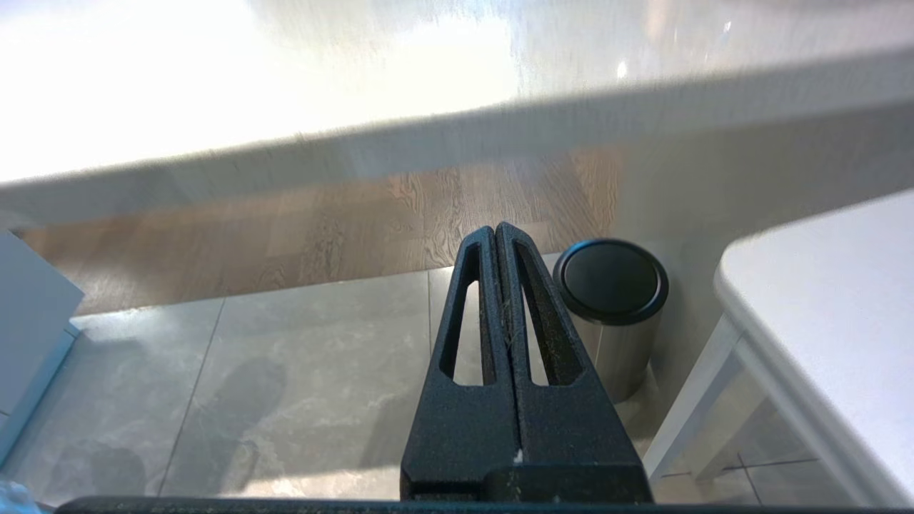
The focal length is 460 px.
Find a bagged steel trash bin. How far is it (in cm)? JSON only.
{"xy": [608, 272], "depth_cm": 87.2}
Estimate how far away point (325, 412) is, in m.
1.069
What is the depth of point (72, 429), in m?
1.109
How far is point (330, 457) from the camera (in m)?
1.001
